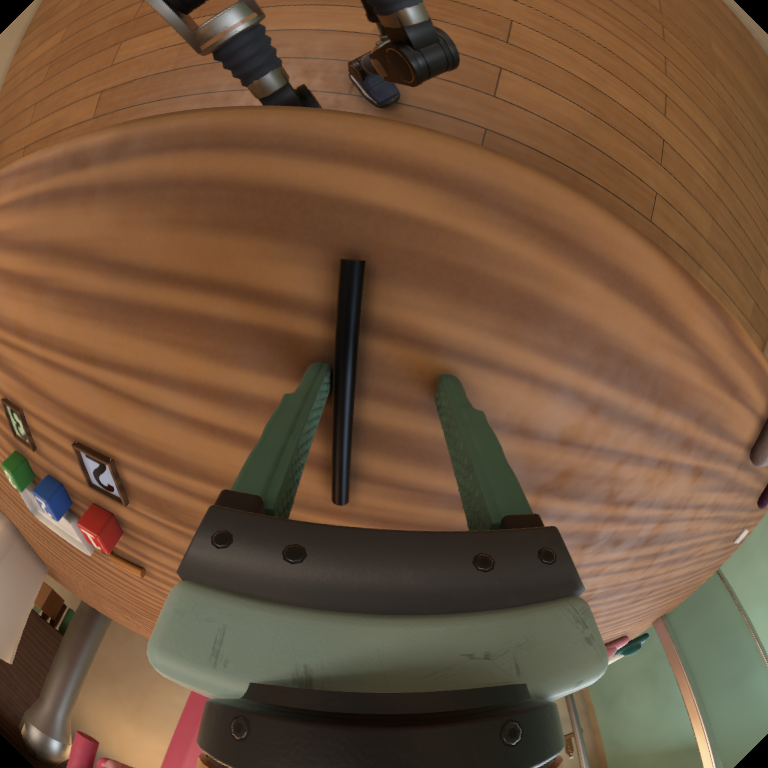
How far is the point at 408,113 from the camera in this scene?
71.0 centimetres

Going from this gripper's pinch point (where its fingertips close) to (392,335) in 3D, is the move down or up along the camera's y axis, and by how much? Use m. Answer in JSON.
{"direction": "up", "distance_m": 0.024}

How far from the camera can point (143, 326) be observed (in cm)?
15.2

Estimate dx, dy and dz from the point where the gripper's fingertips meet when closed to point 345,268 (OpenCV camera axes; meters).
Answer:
(-0.017, -0.050, -0.037)

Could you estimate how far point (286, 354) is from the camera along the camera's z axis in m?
0.161

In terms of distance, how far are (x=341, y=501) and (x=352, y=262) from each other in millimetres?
145

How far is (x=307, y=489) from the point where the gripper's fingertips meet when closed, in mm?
98

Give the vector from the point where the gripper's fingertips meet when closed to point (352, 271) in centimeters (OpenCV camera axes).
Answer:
(-1.4, -4.9, -3.7)

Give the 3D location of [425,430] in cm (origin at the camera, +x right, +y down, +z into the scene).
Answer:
(2.4, 2.7, 18.2)

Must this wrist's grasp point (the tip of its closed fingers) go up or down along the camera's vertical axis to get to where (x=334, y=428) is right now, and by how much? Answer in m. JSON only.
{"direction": "down", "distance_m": 0.025}

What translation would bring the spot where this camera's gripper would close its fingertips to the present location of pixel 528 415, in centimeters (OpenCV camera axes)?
(8.9, 2.0, 0.9)

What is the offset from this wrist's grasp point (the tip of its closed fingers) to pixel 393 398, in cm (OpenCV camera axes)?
(0.5, 0.9, 0.4)

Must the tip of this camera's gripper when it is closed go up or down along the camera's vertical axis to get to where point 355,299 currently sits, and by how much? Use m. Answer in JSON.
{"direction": "up", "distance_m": 0.038}

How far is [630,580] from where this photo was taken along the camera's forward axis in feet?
1.049

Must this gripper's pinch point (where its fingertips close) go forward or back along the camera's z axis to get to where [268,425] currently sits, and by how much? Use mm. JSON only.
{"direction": "back", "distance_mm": 63}

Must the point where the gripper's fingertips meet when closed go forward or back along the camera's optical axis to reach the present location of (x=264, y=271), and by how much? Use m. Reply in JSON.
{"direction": "back", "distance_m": 0.027}

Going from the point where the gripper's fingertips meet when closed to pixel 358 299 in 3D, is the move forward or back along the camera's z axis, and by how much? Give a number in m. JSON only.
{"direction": "back", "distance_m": 0.030}

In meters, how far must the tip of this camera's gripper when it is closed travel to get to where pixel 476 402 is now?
0.055
